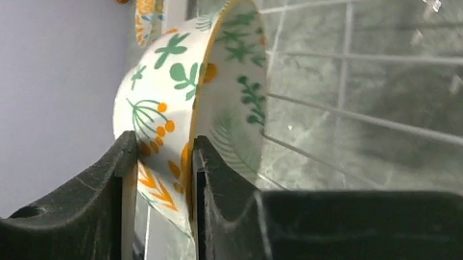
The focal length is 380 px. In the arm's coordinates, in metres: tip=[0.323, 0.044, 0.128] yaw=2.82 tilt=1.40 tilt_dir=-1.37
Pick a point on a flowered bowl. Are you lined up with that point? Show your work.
Flowered bowl: at (197, 82)
Where the gripper would land if it went straight down: (413, 139)
Gap right in the picture ≈ 0.018 m, ignoring height (the point only appears left of the landing spot because of the viewpoint)
Gap up in the picture ≈ 0.019 m
Picture right, in the arm's axes = (cos(yaw), sin(yaw)) = (cos(2.82), sin(2.82)) = (-0.949, 0.316)
Picture up, in the arm's axes = (-sin(yaw), cos(yaw)) = (-0.316, -0.949)
Move = gap right × picture right + gap up × picture up = 0.018 × (-0.949, 0.316) + 0.019 × (-0.316, -0.949) = (-0.023, -0.012) m
Goal = tip + move = (0.323, 0.044) + (-0.023, -0.012) = (0.300, 0.032) m
Distance to move = √((-0.023)² + (-0.012)²) = 0.026 m
Lined up (within 0.02 m)? 0.026 ≥ 0.02, so no
